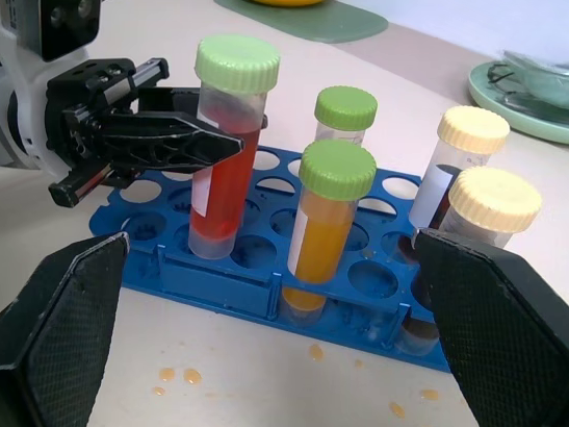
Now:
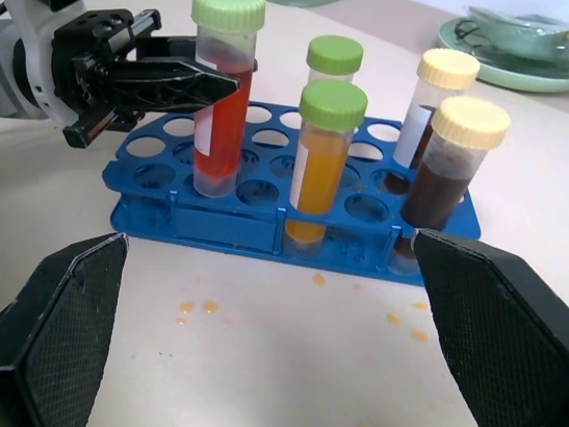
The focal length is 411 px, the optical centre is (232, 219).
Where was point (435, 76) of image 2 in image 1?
[457, 138]
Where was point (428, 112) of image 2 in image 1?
[448, 176]
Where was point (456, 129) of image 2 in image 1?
[477, 208]
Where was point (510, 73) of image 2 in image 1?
[545, 123]
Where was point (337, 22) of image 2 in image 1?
[363, 59]
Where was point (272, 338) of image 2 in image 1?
[256, 421]
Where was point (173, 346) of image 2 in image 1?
[145, 420]
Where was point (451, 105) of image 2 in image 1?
[473, 178]
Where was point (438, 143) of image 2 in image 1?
[456, 219]
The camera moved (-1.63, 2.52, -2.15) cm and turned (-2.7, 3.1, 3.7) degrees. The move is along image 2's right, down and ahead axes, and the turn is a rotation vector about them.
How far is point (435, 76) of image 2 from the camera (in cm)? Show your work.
Match in image 1: (457, 138)
Lens distortion: small
With the camera's turn undone = (457, 138) rotated by (2.7, -3.1, -3.7) degrees = (425, 107)
Parallax in y = 107 - 76 = 31 px
Pixels from centre = 107 - 219 = -112 px
Depth = (focal length × move down - pixels from centre × move ahead) / parallax = (411 × 2.52 - (-112) × (-2.15)) / 31 = (1035.72 - 240.8) / 31 = 794.92 / 31 = 25.6 cm
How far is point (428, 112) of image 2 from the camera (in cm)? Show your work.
Match in image 1: (448, 176)
Lens distortion: small
With the camera's turn undone = (448, 176) rotated by (2.7, -3.1, -3.7) degrees = (418, 145)
Parallax in y = 145 - 112 = 33 px
Pixels from centre = 145 - 219 = -74 px
Depth = (focal length × move down - pixels from centre × move ahead) / parallax = (411 × 2.52 - (-74) × (-2.15)) / 33 = (1035.72 - 159.1) / 33 = 876.62 / 33 = 26.6 cm
